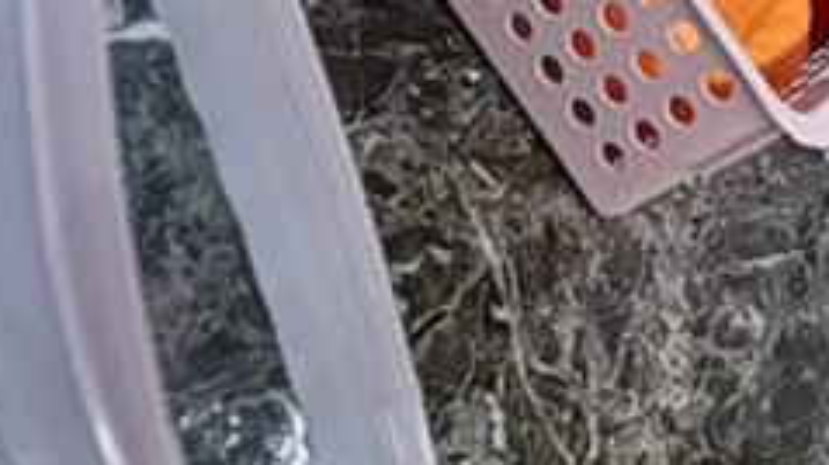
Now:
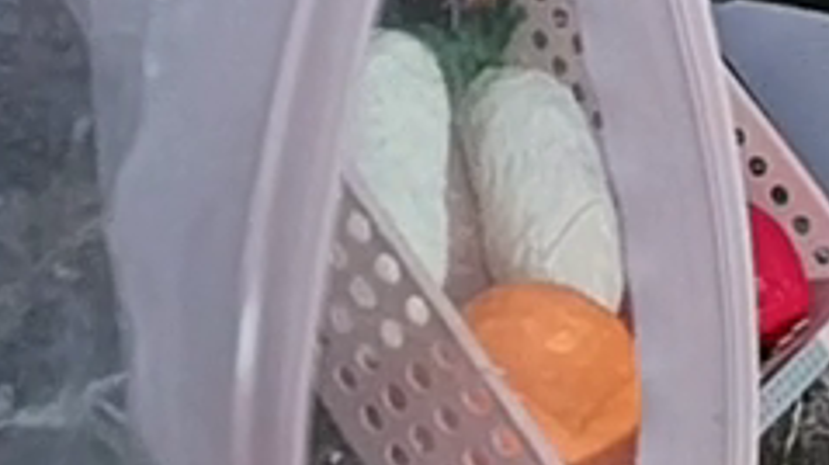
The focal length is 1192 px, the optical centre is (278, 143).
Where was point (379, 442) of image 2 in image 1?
[528, 54]
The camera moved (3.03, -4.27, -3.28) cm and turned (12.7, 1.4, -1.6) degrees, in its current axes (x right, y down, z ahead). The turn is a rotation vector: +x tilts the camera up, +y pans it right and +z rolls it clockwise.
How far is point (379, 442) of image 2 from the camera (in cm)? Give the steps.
In image 1: (528, 54)
Lens distortion: small
Without the rotation = (528, 54) rotated by (-12.7, -1.4, 1.6) degrees = (498, 326)
Shift in x = 498 - 379 = 119 px
Pixels from centre = 498 - 278 = 220 px
Depth = (focal length * move right - pixels from centre * move ahead) / shift = (1192 * 3.03 - 220 * (-3.28)) / 119 = (3611.76 - (-721.6)) / 119 = 4333.36 / 119 = 36.4 cm
